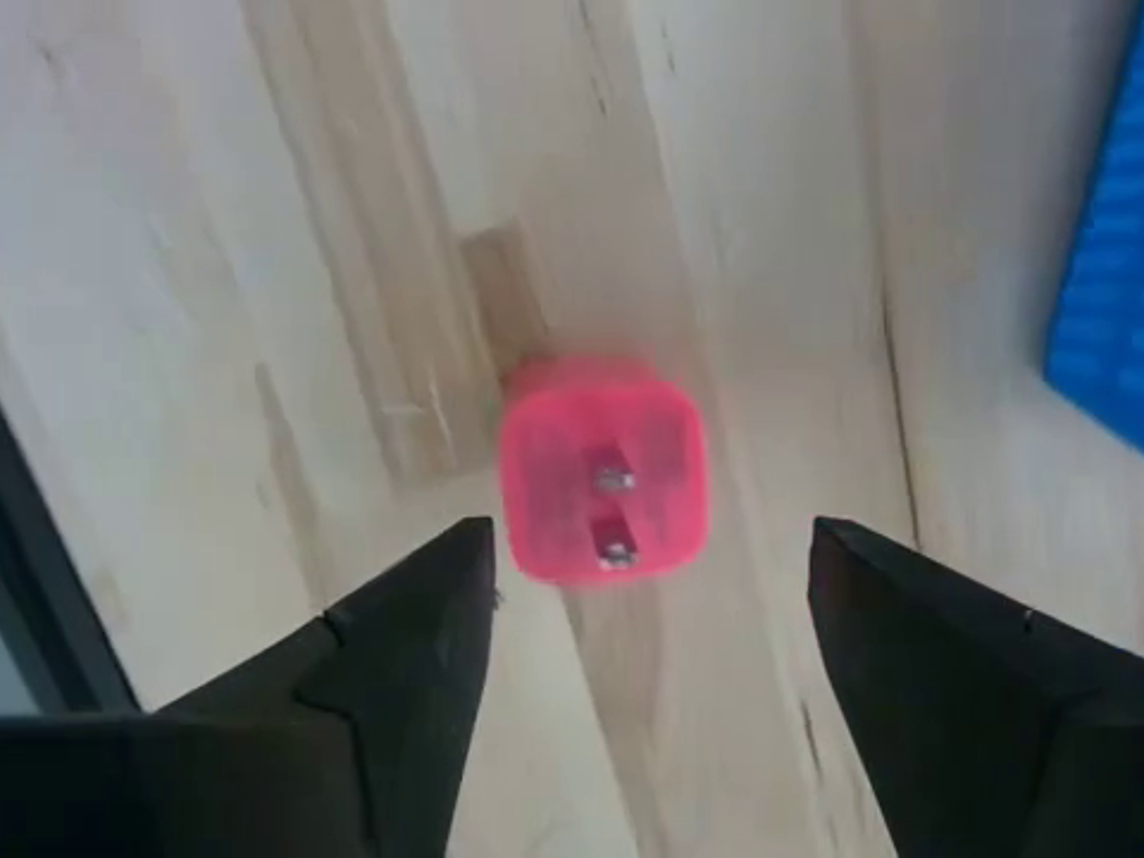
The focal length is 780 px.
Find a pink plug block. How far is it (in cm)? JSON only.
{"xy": [601, 444], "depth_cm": 13.5}
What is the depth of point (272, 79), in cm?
15.0
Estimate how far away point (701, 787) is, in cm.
19.7
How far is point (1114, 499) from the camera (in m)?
0.186
